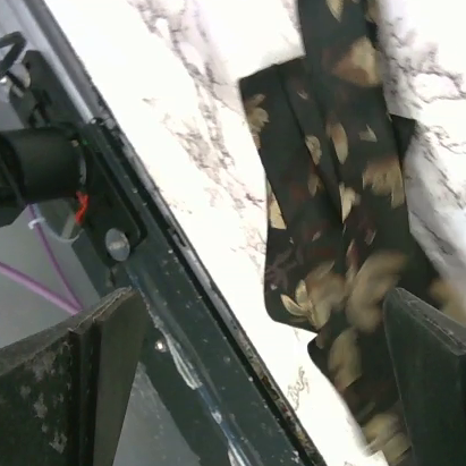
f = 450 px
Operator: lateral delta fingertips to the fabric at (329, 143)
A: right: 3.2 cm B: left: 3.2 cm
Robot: A
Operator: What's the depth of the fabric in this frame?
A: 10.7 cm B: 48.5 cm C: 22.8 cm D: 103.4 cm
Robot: C
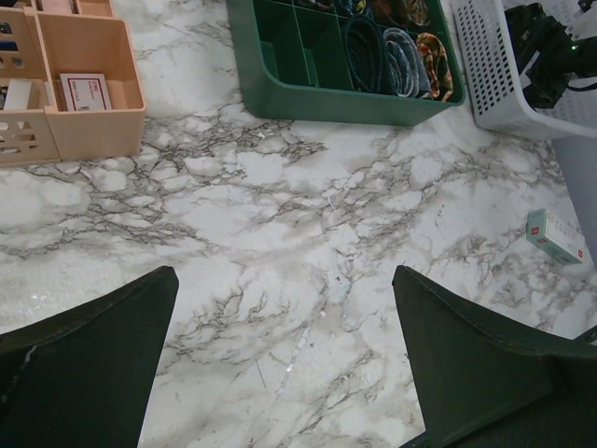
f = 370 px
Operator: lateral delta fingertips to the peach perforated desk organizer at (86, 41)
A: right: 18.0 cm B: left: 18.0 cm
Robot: B
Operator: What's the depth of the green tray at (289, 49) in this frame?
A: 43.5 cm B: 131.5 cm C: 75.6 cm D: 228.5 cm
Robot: A
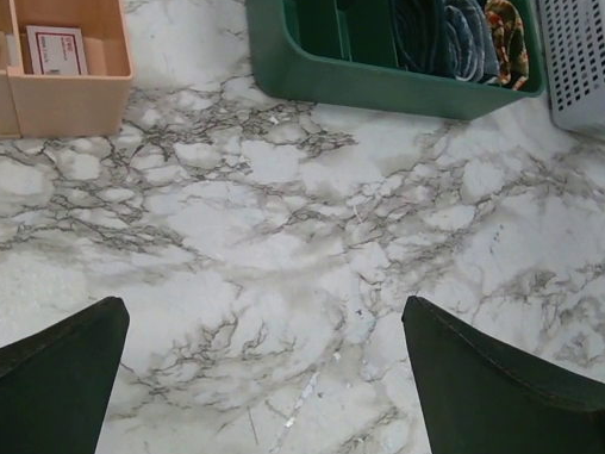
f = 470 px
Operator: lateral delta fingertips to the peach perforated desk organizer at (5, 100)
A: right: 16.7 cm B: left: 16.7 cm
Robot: B
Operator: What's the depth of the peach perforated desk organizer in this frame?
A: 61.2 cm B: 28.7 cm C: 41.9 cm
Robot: B
